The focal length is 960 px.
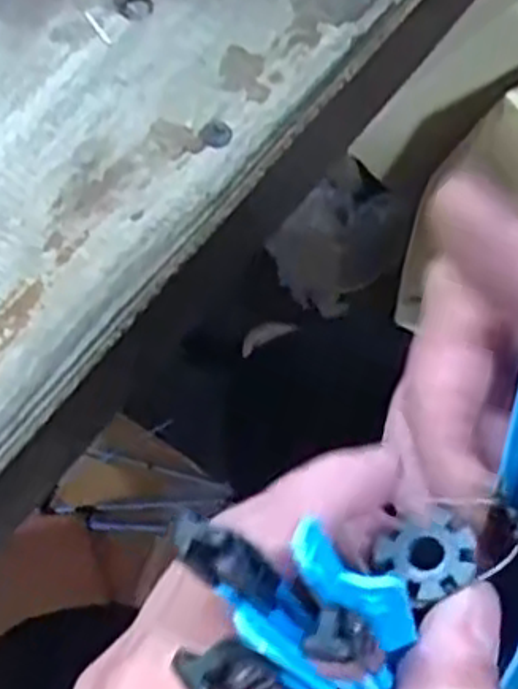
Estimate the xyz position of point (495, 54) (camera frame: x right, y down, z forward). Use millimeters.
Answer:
(215, -262, 881)

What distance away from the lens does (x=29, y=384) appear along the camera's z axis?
0.801 feet

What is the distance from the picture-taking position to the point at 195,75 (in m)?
0.282

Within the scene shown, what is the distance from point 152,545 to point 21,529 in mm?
137

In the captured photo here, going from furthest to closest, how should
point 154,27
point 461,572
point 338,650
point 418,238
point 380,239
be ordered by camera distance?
point 380,239 > point 418,238 > point 154,27 > point 461,572 > point 338,650

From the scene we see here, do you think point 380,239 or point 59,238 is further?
point 380,239

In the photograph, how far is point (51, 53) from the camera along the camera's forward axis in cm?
28.7

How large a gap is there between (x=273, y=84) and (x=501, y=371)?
4.03 inches

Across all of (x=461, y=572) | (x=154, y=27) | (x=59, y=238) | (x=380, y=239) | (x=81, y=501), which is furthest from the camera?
(x=81, y=501)

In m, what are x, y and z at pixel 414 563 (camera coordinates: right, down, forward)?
(0.033, 0.046, 0.197)

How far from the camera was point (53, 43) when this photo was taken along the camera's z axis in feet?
0.948

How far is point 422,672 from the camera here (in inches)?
6.90

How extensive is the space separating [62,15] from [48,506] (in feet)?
2.665

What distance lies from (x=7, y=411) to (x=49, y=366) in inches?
0.61

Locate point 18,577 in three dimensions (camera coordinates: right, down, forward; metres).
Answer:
(-0.250, 0.245, 1.024)

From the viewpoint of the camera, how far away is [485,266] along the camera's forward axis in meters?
0.217

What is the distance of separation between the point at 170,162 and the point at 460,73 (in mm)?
713

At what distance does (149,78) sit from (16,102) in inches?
1.45

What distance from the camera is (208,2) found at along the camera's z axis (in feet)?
0.964

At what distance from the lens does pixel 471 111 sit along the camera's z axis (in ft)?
2.802

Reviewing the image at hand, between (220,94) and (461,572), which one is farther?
(220,94)

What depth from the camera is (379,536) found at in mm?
201
